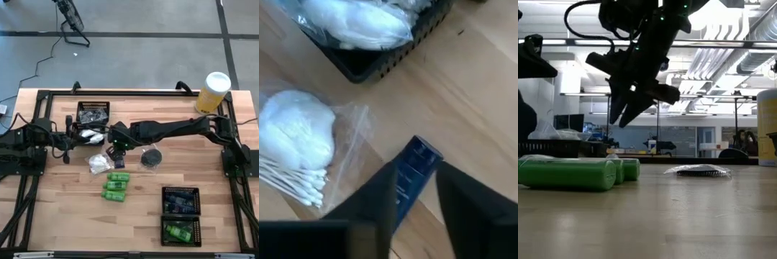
Operator: Fingertips: closer than 8 cm to the dark blue tube located at [416, 160]? (Y/N)
Robot: Y.
